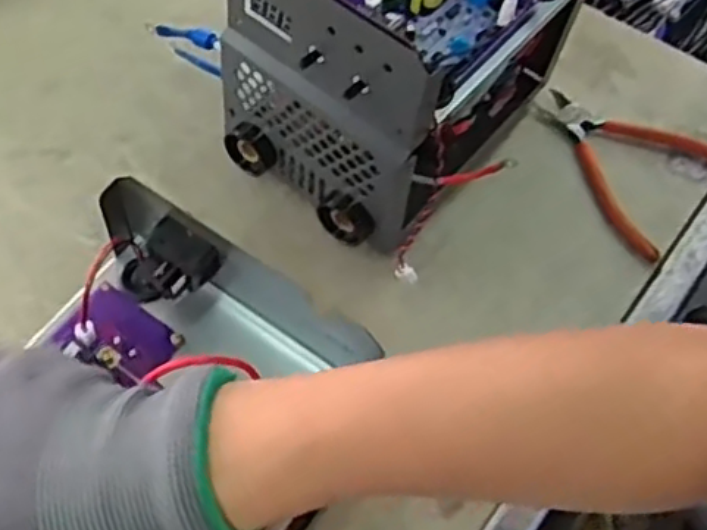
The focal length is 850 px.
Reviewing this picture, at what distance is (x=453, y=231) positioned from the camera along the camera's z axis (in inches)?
23.28

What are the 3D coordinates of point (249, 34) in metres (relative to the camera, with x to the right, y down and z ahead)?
(-0.065, -0.143, 0.512)

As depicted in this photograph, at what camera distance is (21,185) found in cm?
59.6

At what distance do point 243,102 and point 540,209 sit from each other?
0.223m

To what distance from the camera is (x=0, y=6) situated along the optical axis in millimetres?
688

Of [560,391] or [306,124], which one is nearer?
[560,391]

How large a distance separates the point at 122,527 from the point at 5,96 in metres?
0.469

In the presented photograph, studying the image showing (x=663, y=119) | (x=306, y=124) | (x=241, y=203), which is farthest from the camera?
(x=663, y=119)

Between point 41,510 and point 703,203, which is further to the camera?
point 703,203

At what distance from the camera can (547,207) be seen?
62.0 cm

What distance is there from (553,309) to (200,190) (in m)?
0.253

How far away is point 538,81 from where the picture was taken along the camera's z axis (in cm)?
66.2

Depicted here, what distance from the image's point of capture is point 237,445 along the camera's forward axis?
0.287 m

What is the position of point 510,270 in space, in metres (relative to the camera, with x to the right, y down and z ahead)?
(0.103, 0.003, 0.591)

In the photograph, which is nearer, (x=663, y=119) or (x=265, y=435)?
(x=265, y=435)

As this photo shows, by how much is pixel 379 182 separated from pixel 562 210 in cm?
16.2

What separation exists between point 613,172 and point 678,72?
0.123m

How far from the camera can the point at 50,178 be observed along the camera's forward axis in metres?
0.603

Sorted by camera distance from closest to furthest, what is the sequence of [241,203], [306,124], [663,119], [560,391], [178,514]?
[178,514] < [560,391] < [306,124] < [241,203] < [663,119]

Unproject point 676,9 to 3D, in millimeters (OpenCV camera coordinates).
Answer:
(275, -221, 753)

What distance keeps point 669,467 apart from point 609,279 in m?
0.299

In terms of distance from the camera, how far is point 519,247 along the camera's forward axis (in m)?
0.599

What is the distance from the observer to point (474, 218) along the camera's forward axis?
60.3 cm
